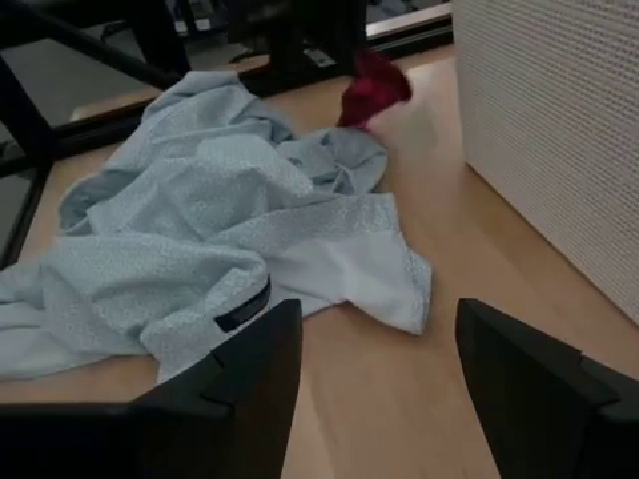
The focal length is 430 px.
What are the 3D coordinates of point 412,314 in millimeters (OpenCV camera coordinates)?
(64, 52, 294)

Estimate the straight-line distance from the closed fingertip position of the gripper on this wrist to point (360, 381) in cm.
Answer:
19.2

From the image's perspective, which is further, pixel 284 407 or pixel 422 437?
pixel 422 437

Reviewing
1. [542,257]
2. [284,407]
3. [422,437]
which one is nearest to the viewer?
[284,407]

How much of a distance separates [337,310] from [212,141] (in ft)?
0.55

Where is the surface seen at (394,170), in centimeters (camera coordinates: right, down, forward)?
(7.9, -7.1, 44.8)

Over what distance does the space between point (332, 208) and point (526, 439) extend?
0.29 m

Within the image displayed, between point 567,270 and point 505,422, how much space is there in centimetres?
28.0

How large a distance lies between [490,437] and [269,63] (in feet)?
2.20

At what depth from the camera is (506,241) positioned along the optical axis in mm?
348

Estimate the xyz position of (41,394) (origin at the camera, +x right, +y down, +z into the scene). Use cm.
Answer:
(-20.8, 11.7, 33.1)

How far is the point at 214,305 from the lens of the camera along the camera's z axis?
29.8cm

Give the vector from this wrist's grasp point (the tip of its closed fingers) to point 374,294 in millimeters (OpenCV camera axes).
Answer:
(24, 20, 199)

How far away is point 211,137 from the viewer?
376 mm

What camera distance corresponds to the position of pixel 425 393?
0.27m

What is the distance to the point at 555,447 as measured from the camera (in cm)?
6.4

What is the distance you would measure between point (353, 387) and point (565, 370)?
0.23m

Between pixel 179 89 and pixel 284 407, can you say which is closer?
pixel 284 407

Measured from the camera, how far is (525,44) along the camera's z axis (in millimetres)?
278

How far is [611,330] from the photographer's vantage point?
0.27 meters

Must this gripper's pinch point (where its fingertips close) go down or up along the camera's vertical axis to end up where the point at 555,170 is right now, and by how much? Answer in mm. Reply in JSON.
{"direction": "up", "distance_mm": 67}

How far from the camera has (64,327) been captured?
34.1cm

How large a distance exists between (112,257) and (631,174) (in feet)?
1.11

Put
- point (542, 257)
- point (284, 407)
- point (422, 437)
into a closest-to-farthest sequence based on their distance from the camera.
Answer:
1. point (284, 407)
2. point (422, 437)
3. point (542, 257)

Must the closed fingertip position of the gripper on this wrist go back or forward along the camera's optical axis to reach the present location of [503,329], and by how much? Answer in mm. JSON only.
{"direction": "back", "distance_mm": 26}

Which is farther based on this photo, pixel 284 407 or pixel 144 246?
pixel 144 246

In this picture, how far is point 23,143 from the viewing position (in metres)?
0.61
